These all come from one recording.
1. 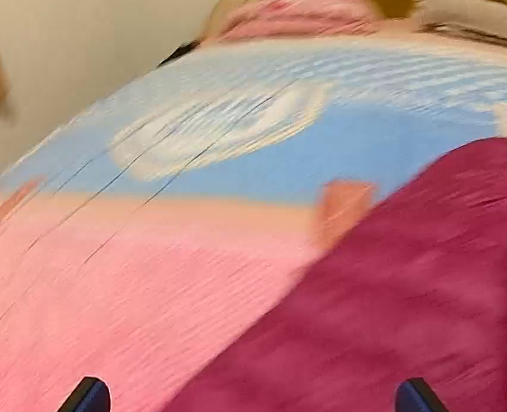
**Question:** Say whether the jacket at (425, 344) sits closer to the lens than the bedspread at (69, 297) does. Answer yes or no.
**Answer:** Yes.

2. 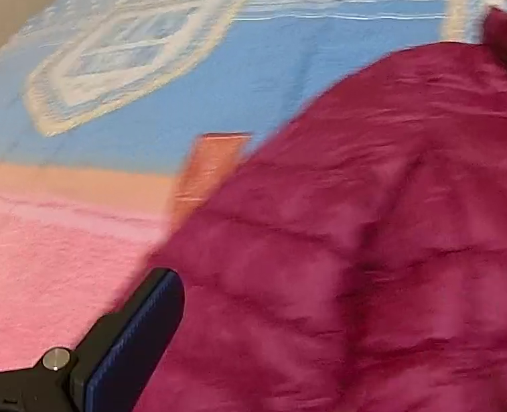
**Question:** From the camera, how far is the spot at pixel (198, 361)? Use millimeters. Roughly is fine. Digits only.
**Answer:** 211

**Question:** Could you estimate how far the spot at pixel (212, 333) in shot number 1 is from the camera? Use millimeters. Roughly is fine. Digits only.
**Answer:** 225

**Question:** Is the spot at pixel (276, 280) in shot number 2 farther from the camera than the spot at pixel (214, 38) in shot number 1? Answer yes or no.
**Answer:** No.

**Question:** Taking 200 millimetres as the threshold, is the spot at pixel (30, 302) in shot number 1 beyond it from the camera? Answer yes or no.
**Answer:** Yes.

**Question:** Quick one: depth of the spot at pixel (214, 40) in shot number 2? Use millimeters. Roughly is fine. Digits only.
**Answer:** 471

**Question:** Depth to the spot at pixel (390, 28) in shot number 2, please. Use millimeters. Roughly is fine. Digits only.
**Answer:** 406

